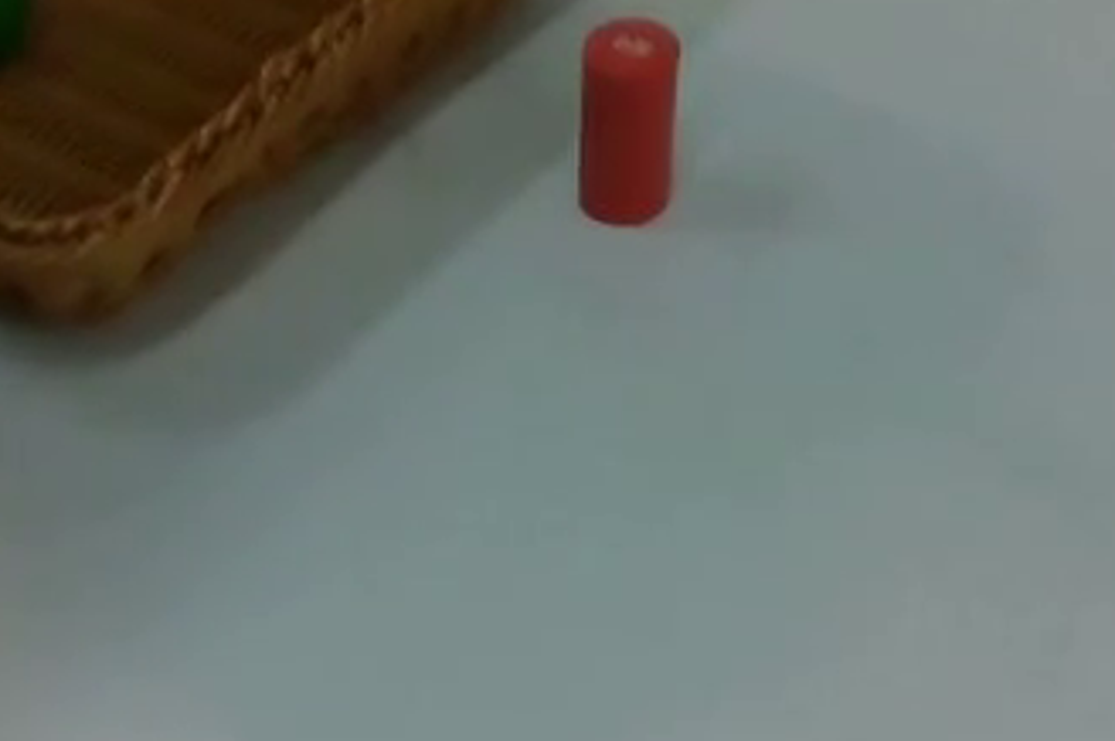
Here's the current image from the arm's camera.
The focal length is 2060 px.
To bring the cylinder to the basket at <226, 147>, is the motion to the right or to the left in the image?
A. left
B. right
Answer:
A
Is the cylinder wider than 50 mm in width?
A. No
B. Yes
Answer:
A
